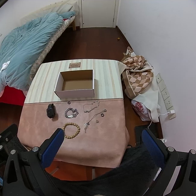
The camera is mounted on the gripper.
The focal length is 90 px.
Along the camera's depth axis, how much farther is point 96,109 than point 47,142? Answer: Approximately 34.8 centimetres.
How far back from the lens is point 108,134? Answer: Approximately 36.9 centimetres.
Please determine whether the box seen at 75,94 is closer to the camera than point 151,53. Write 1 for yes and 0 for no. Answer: 1
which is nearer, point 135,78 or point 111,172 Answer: Point 111,172.
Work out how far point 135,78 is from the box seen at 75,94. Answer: Approximately 64.5 centimetres.
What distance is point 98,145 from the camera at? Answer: Approximately 34.8 centimetres.
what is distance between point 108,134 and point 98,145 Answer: Approximately 6.0 centimetres.
